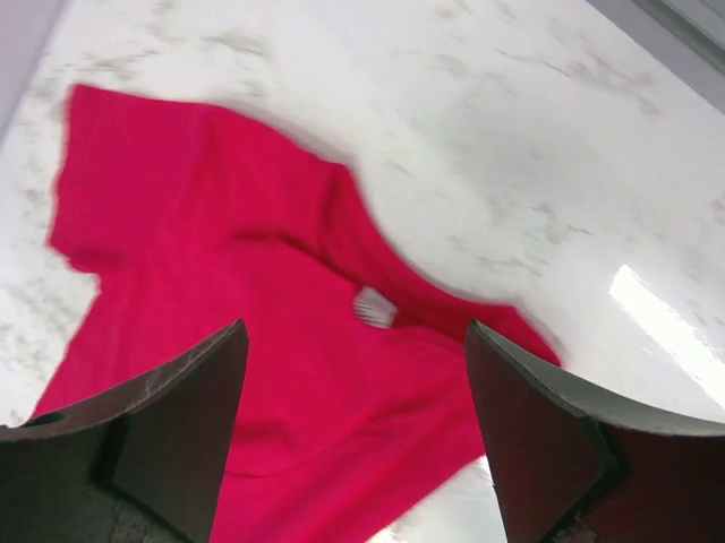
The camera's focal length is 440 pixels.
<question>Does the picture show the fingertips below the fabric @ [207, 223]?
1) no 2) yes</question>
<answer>2</answer>
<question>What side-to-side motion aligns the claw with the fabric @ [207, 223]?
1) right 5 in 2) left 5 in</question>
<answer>2</answer>
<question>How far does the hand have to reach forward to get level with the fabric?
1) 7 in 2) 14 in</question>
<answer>1</answer>
